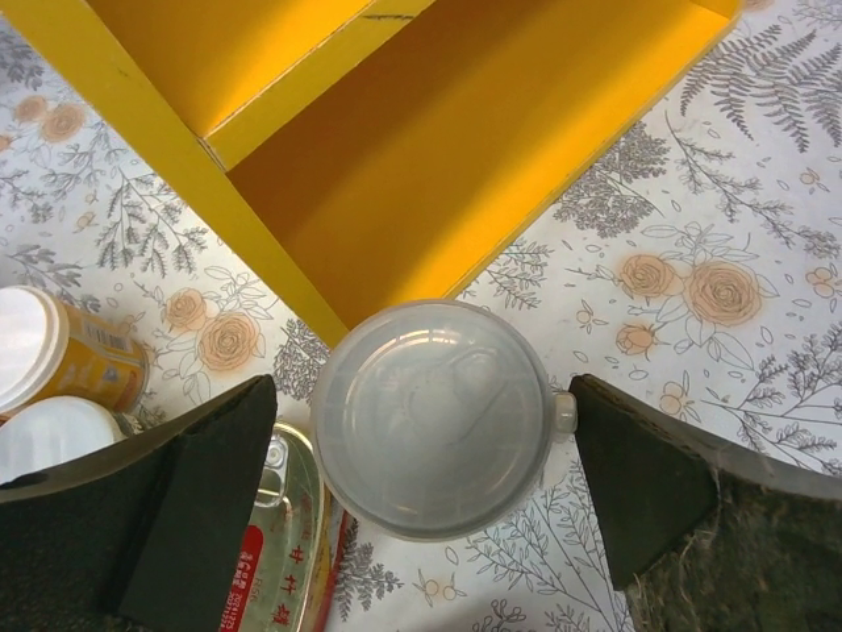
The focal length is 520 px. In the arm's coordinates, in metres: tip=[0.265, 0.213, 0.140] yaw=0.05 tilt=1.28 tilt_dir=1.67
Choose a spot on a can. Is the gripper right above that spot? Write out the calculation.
Can: pixel (279, 582)
Where the gripper would land: (423, 386)
Offset right in the image ≈ -0.079 m
Offset up in the image ≈ -0.058 m
Image right, in the arm's axes = (cos(yaw), sin(yaw)) = (cos(0.05), sin(0.05)) = (0.999, 0.050)
Image up, in the arm's axes = (-sin(yaw), cos(yaw)) = (-0.050, 0.999)
Move = offset right · image right + offset up · image up = -0.079 · (0.999, 0.050) + (-0.058) · (-0.050, 0.999) = (-0.076, -0.062) m
Target = tip + move = (0.265, 0.213) + (-0.076, -0.062) = (0.189, 0.151) m
Distance to move = √((-0.076)² + (-0.062)²) = 0.098 m
Lined up (within 0.02 m)? 0.098 ≥ 0.02, so no
